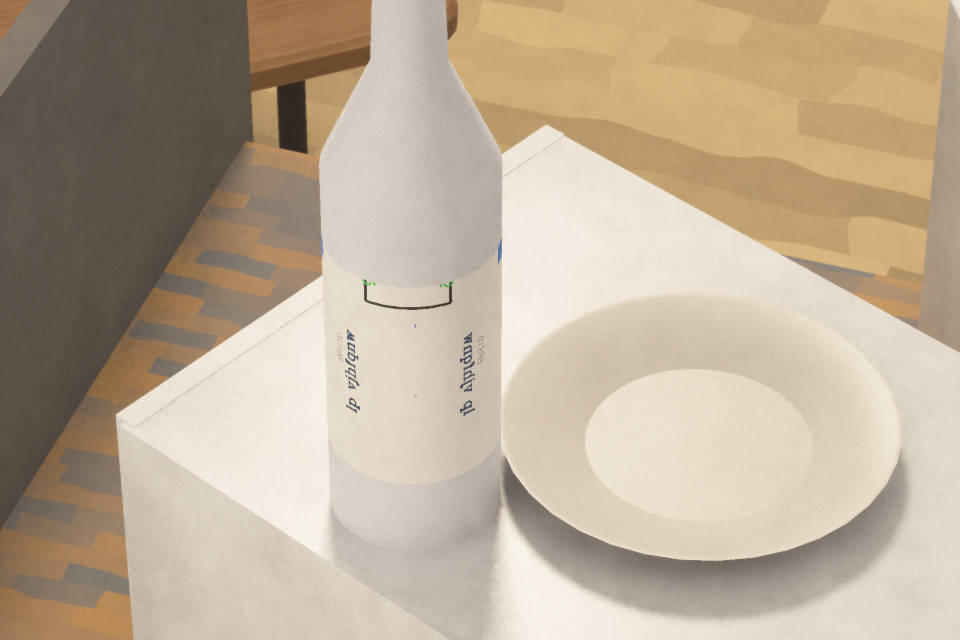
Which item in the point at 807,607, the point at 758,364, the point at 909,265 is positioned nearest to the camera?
the point at 807,607

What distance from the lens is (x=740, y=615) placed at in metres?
1.682

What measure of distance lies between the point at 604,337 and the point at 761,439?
0.302 ft

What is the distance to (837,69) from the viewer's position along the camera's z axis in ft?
13.059

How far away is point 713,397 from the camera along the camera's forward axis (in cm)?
178.4

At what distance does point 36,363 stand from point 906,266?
1725mm

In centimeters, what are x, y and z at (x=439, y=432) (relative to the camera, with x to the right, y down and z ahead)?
(-1.7, 4.8, 167.0)

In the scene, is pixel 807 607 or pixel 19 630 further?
pixel 19 630

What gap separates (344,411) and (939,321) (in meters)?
0.548

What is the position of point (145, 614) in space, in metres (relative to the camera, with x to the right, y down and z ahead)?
(-0.158, 0.139, 1.845)

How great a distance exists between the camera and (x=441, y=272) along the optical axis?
1613 mm

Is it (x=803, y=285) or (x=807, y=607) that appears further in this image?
(x=803, y=285)

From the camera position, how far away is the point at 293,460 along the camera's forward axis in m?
1.758

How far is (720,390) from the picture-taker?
5.866 ft

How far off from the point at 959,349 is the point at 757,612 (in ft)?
1.471

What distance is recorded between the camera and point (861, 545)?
171.5 cm

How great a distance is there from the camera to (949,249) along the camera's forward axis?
6.862 ft

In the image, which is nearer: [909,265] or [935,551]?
[935,551]

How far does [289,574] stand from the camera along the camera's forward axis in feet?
5.696

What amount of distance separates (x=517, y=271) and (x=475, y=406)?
198mm

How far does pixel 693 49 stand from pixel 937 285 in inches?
74.79

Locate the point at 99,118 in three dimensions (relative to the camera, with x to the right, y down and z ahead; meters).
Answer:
(-0.210, -0.111, 2.157)

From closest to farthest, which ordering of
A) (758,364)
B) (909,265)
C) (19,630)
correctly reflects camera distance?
(758,364), (19,630), (909,265)
